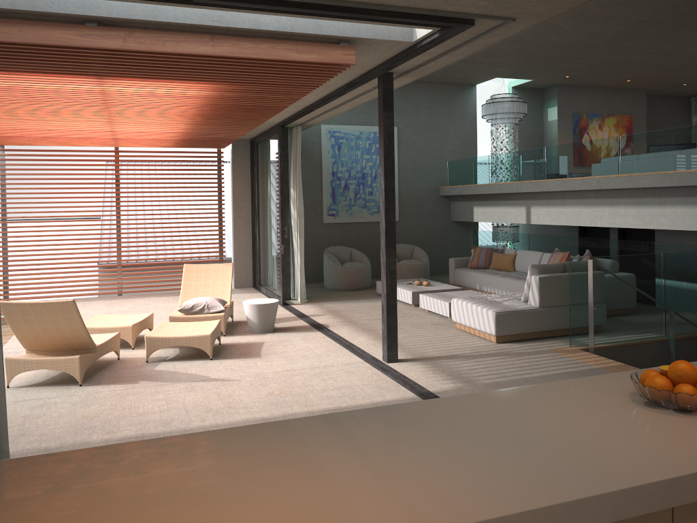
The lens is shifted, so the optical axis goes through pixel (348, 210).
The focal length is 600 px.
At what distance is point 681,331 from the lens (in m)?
7.20

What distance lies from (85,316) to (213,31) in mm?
6252

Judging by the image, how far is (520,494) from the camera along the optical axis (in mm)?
1482

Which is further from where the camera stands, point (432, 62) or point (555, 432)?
point (432, 62)

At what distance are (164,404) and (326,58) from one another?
314 centimetres

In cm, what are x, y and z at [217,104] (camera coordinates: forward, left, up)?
(671, 146, 119)

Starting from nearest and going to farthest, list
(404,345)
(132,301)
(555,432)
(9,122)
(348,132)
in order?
(555,432)
(404,345)
(9,122)
(132,301)
(348,132)

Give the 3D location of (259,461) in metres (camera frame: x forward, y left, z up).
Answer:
(1.70, 0.25, -0.71)

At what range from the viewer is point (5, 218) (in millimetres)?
10670

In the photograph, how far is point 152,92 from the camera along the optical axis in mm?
5956

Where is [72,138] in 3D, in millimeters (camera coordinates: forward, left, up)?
(9776, 4486, 1176)

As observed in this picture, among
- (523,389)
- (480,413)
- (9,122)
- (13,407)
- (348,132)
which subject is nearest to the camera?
(480,413)

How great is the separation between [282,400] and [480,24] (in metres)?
3.41

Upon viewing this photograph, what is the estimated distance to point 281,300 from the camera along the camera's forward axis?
32.1 feet

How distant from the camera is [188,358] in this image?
6.52m

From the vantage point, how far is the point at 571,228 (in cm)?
1230

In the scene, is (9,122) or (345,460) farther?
(9,122)

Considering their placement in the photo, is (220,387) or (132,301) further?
(132,301)

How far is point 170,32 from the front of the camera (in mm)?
4399

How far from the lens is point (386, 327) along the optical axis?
6.10 metres

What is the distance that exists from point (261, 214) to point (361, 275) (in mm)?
2194

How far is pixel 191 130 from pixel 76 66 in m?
4.21

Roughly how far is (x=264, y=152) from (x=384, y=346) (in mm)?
5649
